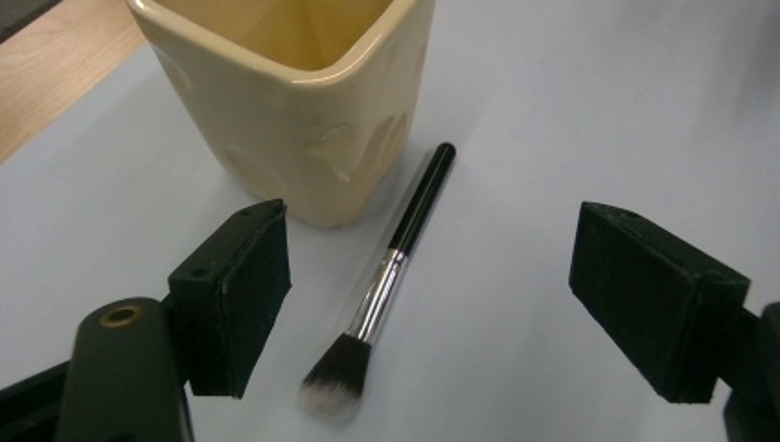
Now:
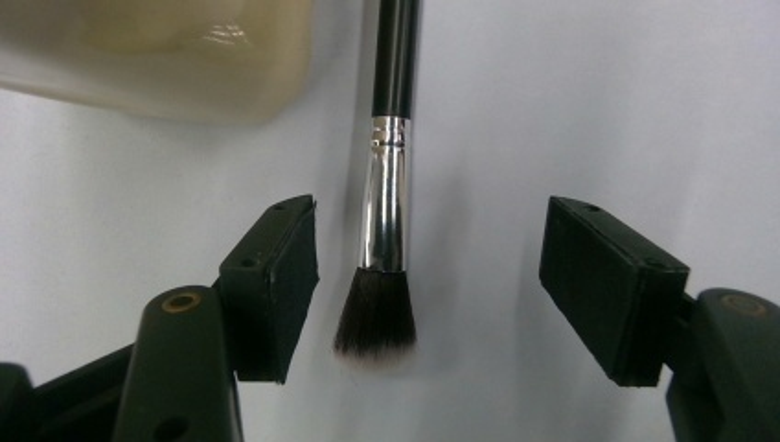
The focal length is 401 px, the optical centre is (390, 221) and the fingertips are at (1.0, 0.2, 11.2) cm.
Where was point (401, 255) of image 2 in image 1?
[374, 333]
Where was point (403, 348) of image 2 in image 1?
[353, 397]
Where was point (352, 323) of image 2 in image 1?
[322, 365]
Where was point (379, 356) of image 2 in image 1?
[334, 392]
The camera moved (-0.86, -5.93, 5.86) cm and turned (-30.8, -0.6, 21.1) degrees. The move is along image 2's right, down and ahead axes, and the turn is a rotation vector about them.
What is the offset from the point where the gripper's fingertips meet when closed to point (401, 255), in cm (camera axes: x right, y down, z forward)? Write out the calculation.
In image 1: (374, 333)
Lens distortion: small
Corrected for the turn = (374, 333) rotated by (30.8, 0.6, -21.1) degrees = (379, 115)
Parallax in y = 115 - 255 = -140 px
Pixels from centre = 115 - 221 = -106 px
Depth = (focal length · move down - pixels from centre · move ahead) / parallax = (401 · (-5.93) - (-106) · 5.86) / (-140) = (-2377.93 - (-621.16)) / (-140) = -1756.77 / (-140) = 12.5 cm
Right of the camera = (x - centre x) · depth / focal length = (401 - 390) · 12.5 / 401 = 0.3 cm
Down from the camera = (y - centre y) · depth / focal length = (255 - 221) · 12.5 / 401 = 1.1 cm
Offset = (right, down, depth) - fingertips = (0.3, 1.1, 12.5) - (1.0, 0.2, 11.2) = (-0.7, 0.9, 1.3) cm
If I closed now, would that point be between the fingertips? maybe
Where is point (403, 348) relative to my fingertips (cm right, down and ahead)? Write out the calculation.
In image 1: (353, 397)
Lens distortion: small
Corrected for the turn = (353, 397) rotated by (30.8, 0.6, -21.1) degrees = (382, 176)
Parallax in y = 176 - 348 = -172 px
Pixels from centre = 176 - 221 = -45 px
Depth = (focal length · move down - pixels from centre · move ahead) / parallax = (401 · (-5.93) - (-45) · 5.86) / (-172) = (-2377.93 - (-263.7)) / (-172) = -2114.23 / (-172) = 12.3 cm
Right of the camera = (x - centre x) · depth / focal length = (403 - 390) · 12.3 / 401 = 0.4 cm
Down from the camera = (y - centre y) · depth / focal length = (348 - 221) · 12.3 / 401 = 3.9 cm
Offset = (right, down, depth) - fingertips = (0.4, 3.9, 12.3) - (1.0, 0.2, 11.2) = (-0.6, 3.7, 1.1) cm
If I closed now, would that point be between the fingertips? no
